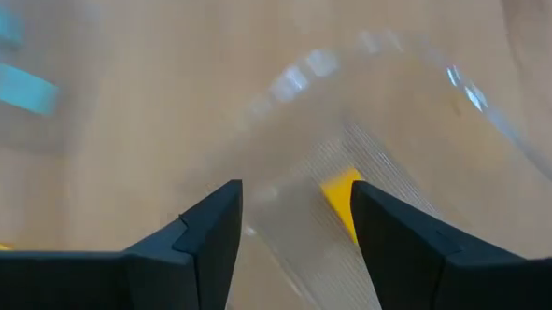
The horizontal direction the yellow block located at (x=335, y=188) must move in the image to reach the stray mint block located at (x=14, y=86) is left.
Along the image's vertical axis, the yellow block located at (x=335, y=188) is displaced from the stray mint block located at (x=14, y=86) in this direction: down.
